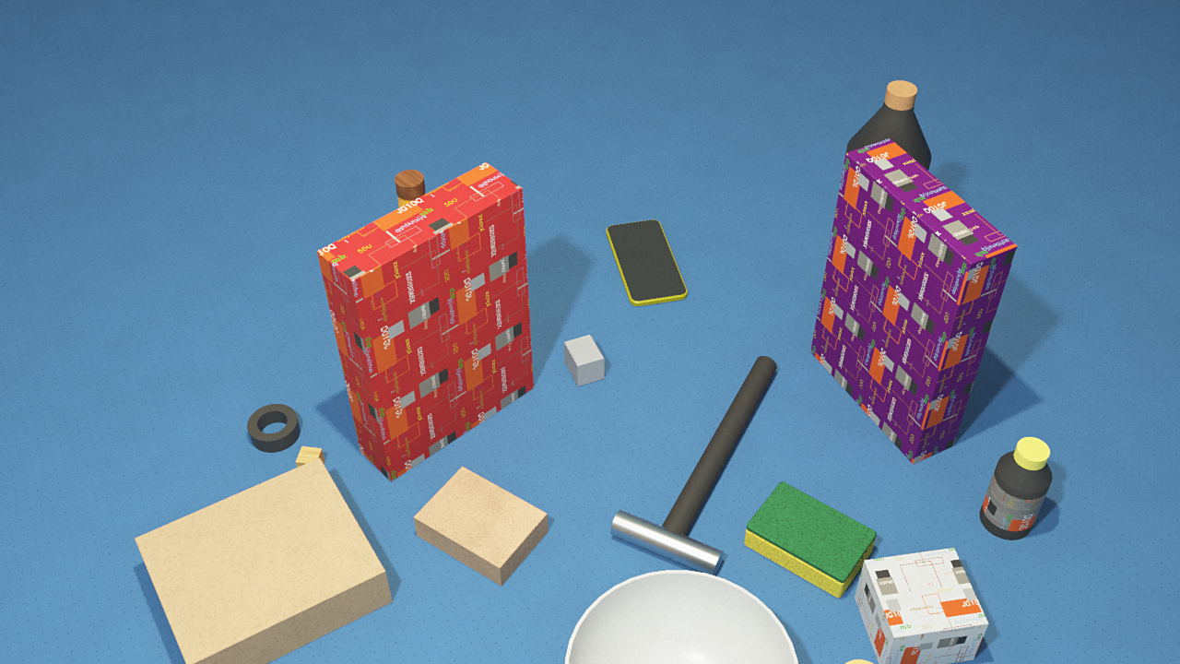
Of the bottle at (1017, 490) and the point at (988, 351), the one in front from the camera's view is the bottle at (1017, 490).
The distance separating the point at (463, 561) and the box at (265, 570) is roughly 7.4 inches.
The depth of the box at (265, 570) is 43.8 inches.
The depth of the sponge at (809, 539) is 45.7 inches.
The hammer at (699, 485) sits 47.9 inches from the camera.
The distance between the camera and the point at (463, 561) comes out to 46.3 inches.
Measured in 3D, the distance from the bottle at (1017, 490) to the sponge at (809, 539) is 7.9 inches.
